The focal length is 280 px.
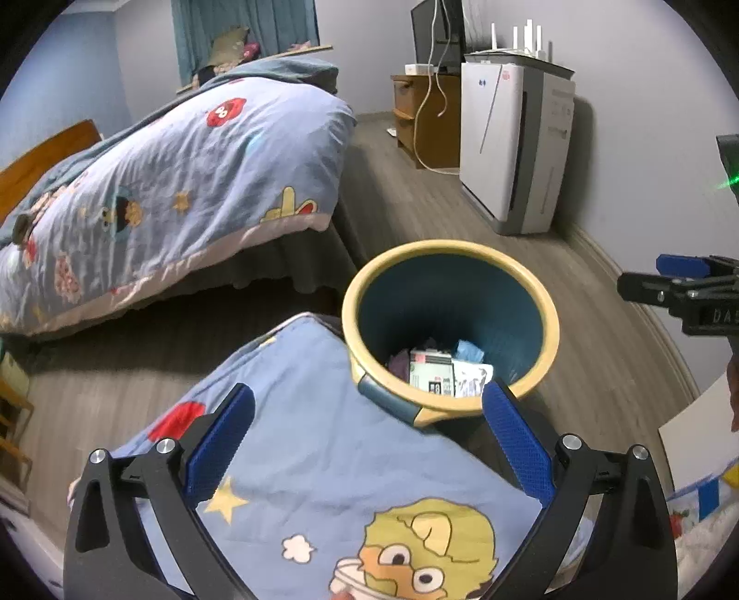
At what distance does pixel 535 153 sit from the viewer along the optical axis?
0.651 meters

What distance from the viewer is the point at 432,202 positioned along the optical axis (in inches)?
41.43

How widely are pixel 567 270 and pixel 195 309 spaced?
1142 mm

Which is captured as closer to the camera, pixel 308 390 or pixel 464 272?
pixel 308 390

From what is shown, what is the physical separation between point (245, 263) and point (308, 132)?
294 millimetres

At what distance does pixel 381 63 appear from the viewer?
2.027 metres

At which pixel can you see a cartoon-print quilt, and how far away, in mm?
(324, 485), 222 mm

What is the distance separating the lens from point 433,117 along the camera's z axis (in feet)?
3.612

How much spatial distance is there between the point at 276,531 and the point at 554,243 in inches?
41.41

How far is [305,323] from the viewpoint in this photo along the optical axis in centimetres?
36.0

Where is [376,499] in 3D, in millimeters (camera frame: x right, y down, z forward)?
(6, 172, 209)

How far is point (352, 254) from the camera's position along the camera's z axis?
574 millimetres

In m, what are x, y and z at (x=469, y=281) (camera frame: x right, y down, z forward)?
(0.155, -0.036, 0.425)

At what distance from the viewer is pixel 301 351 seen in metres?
0.323

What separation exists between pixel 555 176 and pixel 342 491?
0.985 m

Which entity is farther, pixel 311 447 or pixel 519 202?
pixel 519 202

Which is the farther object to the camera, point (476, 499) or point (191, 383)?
point (191, 383)

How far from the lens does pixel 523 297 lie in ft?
1.141

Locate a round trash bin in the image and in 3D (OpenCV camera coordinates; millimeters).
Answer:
(550, 322), at (212, 21, 286)
